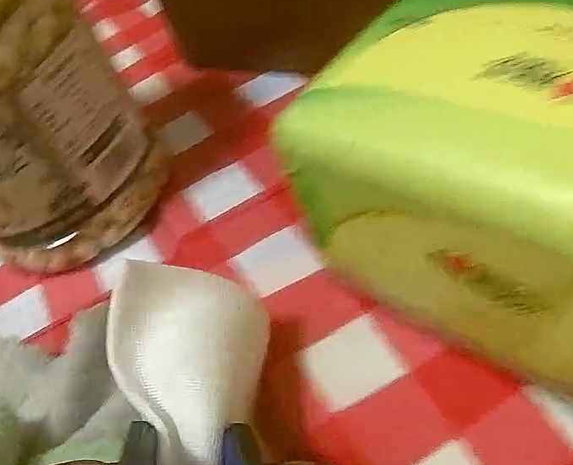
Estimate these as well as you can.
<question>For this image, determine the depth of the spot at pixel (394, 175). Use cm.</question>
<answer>15.3 cm</answer>
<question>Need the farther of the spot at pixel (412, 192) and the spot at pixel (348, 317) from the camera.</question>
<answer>The spot at pixel (348, 317)</answer>
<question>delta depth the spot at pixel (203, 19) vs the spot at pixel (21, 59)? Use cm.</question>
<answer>10.9 cm</answer>
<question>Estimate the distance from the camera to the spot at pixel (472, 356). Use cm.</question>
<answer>19.5 cm</answer>
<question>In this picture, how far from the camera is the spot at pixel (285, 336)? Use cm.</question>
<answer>21.8 cm</answer>
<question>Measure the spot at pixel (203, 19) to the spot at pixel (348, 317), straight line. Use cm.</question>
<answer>18.6 cm</answer>
